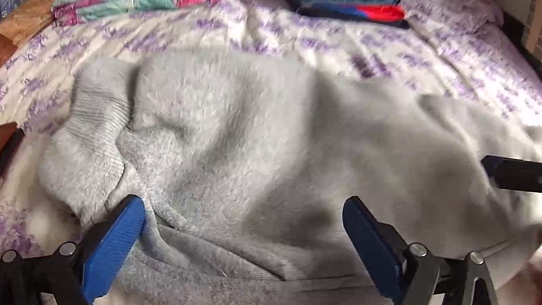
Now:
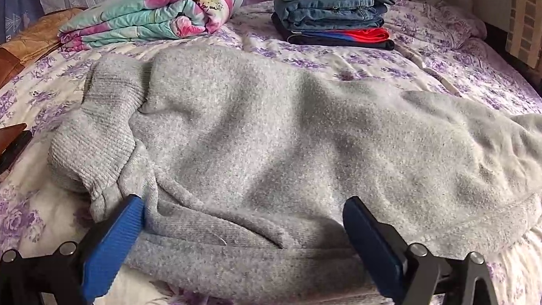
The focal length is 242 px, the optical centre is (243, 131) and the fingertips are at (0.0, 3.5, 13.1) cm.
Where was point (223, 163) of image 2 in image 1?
[220, 188]
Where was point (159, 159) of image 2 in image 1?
[151, 181]
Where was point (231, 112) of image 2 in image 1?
[230, 126]
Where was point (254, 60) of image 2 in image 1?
[258, 62]
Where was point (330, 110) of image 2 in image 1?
[343, 121]
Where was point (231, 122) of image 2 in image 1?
[230, 139]
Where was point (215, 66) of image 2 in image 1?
[210, 73]
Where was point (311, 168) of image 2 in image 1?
[319, 190]
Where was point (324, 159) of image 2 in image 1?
[335, 178]
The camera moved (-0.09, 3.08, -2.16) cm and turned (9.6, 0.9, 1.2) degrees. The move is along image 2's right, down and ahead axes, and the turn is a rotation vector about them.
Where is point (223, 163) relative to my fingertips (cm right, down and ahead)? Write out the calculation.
Same point in image 1: (220, 188)
Lens distortion: small
Without the rotation = (220, 188) rotated by (-9.6, -0.9, -1.2) degrees = (216, 234)
Shift in y = 234 - 163 = 71 px
Pixels from centre = 234 - 131 = 103 px
Depth = (focal length * move down - pixels from centre * move ahead) / shift = (242 * 3.08 - 103 * (-2.16)) / 71 = (745.36 - (-222.48)) / 71 = 967.84 / 71 = 13.6 cm
Right of the camera = (x - centre x) * depth / focal length = (223 - 243) * 13.6 / 242 = -1.1 cm
Down from the camera = (y - centre y) * depth / focal length = (163 - 131) * 13.6 / 242 = 1.8 cm
From the fingertips = (right, down, depth) - fingertips = (-1.1, 1.8, 13.6) - (0.0, 3.5, 13.1) = (-1.1, -1.7, 0.5) cm
Would the fingertips close on that exact spot? maybe
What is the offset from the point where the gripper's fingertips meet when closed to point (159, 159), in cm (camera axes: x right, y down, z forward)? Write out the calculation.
Same point in image 1: (151, 181)
Lens distortion: small
Without the rotation = (151, 181) rotated by (-9.6, -0.9, -1.2) degrees = (143, 228)
Shift in y = 228 - 159 = 69 px
Pixels from centre = 228 - 131 = 97 px
Depth = (focal length * move down - pixels from centre * move ahead) / shift = (242 * 3.08 - 97 * (-2.16)) / 69 = (745.36 - (-209.52)) / 69 = 954.88 / 69 = 13.8 cm
Right of the camera ~ -5.0 cm
Down from the camera ~ 1.6 cm
From the fingertips = (right, down, depth) - fingertips = (-5.0, 1.6, 13.8) - (0.0, 3.5, 13.1) = (-5.0, -1.9, 0.7) cm
Would the fingertips close on that exact spot? no
